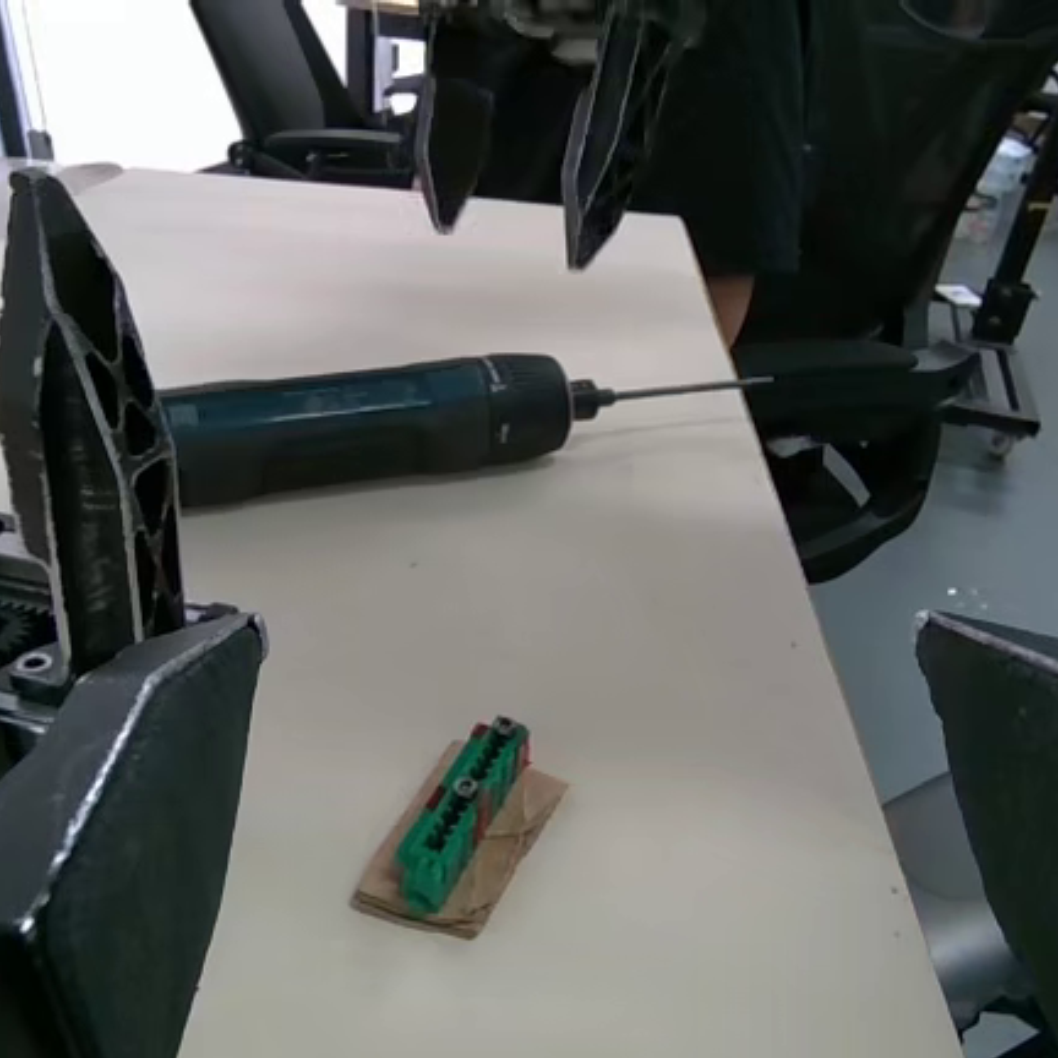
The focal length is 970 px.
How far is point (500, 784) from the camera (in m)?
0.213
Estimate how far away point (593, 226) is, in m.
0.309
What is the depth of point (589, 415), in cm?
36.7
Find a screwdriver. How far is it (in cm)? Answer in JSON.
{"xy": [258, 439], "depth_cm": 31.0}
